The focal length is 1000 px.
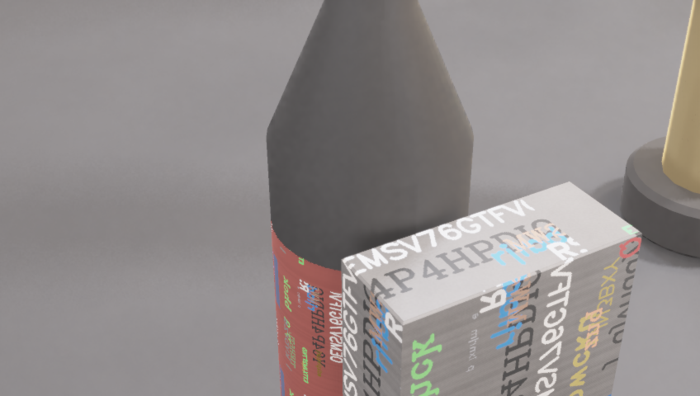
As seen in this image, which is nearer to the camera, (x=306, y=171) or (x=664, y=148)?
(x=306, y=171)

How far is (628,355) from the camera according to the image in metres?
0.537

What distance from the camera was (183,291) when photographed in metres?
0.585

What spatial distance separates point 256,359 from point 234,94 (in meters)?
0.312

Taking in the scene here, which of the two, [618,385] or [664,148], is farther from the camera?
[664,148]

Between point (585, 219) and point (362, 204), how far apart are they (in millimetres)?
79

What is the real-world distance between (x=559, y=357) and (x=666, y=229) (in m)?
0.282

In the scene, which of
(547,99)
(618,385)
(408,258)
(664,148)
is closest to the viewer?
(408,258)

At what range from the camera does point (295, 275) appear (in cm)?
36.8

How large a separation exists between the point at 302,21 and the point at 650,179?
403 millimetres

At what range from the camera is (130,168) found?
70.0 cm

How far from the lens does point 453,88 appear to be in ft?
1.155

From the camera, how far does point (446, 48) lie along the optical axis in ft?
2.839

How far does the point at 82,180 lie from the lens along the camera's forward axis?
2.256ft

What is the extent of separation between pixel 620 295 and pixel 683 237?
0.884 feet

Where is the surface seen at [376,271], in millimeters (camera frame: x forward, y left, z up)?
(324, -9, -24)

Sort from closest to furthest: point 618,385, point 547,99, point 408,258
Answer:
point 408,258 → point 618,385 → point 547,99

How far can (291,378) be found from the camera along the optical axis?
40.3 centimetres

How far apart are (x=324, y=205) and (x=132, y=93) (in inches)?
19.35

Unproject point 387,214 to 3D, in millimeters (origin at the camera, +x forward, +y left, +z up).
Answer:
(340, -13, -5)

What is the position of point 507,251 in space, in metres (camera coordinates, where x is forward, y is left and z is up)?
(0.333, -0.053, -0.018)

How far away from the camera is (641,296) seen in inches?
22.80

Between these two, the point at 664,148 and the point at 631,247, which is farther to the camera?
the point at 664,148
